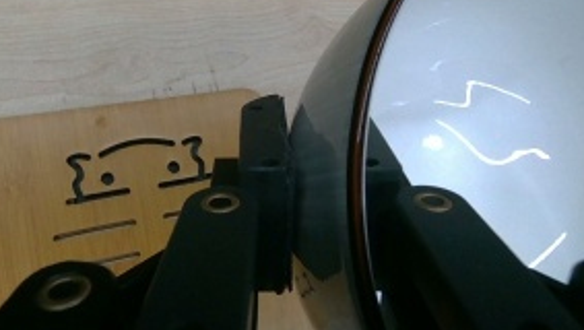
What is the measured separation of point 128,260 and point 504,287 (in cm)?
17.7

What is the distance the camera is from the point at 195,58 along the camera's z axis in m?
0.23

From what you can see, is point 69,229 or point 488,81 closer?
point 488,81

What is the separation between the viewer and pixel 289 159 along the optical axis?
0.300 feet

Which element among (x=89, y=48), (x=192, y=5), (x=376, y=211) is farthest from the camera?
(x=192, y=5)

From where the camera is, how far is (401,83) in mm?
160

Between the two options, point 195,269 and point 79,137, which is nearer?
point 195,269

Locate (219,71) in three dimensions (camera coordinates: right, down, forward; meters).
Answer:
(-0.039, -0.050, 0.237)

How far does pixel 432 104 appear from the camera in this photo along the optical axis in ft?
0.55

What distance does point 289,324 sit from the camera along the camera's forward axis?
0.22 metres

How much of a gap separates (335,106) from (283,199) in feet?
0.07

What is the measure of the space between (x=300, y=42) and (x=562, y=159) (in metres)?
0.14

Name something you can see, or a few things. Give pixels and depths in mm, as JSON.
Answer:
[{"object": "white bowl", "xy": [535, 110], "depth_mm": 171}]

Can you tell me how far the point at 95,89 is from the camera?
214 mm

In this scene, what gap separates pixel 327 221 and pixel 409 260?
0.02 meters

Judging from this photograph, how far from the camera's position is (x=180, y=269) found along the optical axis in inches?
2.47

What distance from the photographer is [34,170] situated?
19.6cm

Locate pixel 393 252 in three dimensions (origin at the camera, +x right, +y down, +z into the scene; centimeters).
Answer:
(1.8, 1.5, 8.0)
